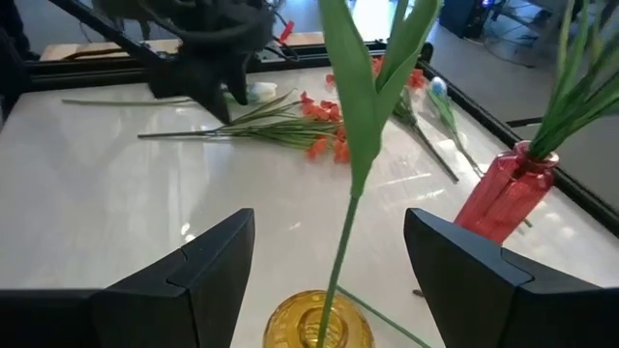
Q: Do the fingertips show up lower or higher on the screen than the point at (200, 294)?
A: higher
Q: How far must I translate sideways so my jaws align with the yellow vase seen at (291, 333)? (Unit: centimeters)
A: 2.1 left
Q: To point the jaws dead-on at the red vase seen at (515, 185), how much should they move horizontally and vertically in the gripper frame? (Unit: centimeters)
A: 17.3 right and 5.4 down
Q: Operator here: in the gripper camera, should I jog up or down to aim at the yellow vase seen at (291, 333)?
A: down
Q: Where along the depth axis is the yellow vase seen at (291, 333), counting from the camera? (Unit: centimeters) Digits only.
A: 19.3
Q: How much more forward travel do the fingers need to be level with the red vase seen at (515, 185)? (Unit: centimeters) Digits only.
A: 15.9
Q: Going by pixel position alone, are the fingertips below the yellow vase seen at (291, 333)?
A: no
